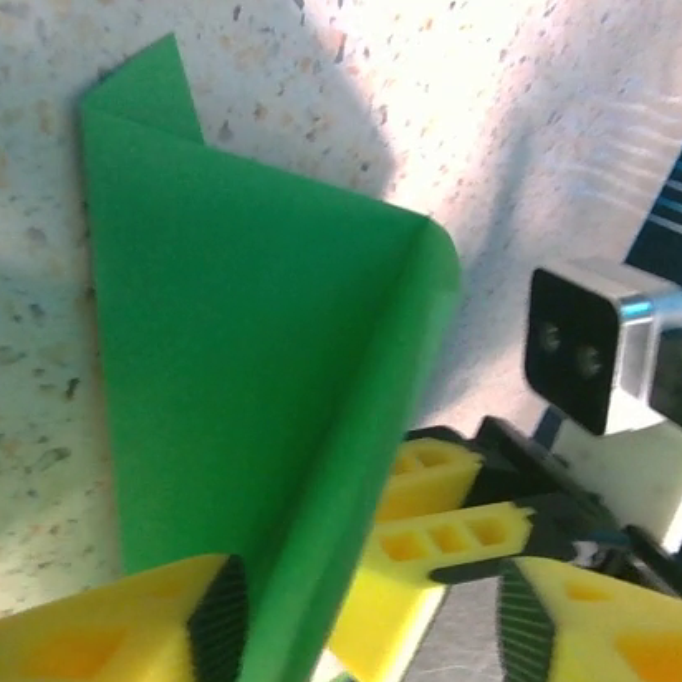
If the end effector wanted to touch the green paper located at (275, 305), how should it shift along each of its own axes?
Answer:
Left 16mm, up 32mm and forward 29mm.
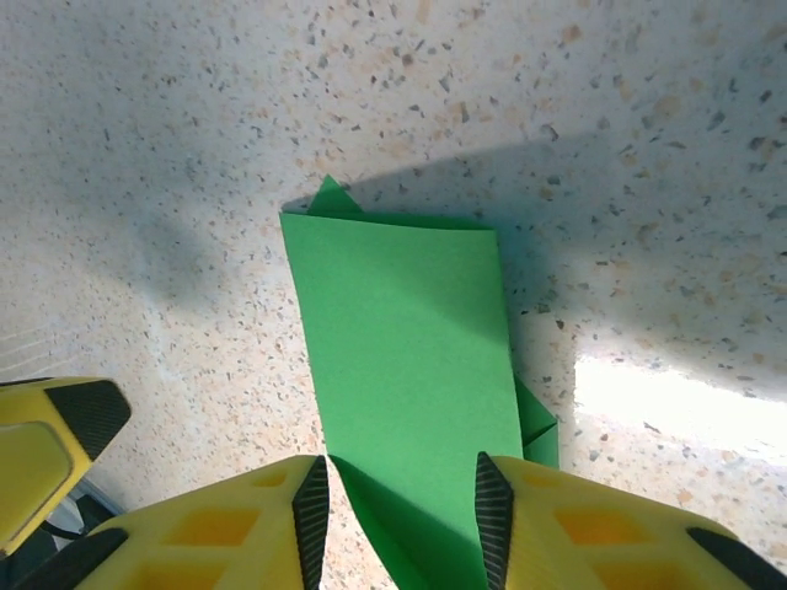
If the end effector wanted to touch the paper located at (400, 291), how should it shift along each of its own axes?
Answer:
Left 0mm, up 11mm and forward 62mm.
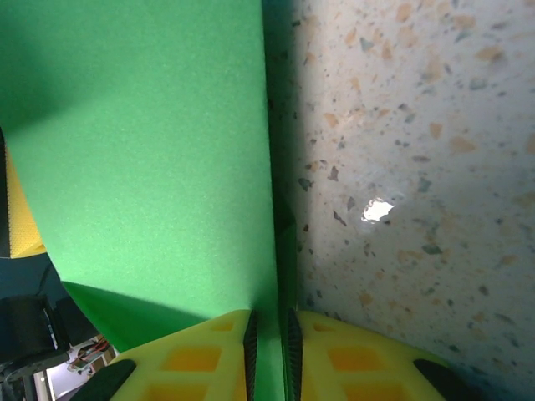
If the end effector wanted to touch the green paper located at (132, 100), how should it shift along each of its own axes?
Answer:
Left 36mm, up 59mm and forward 18mm.
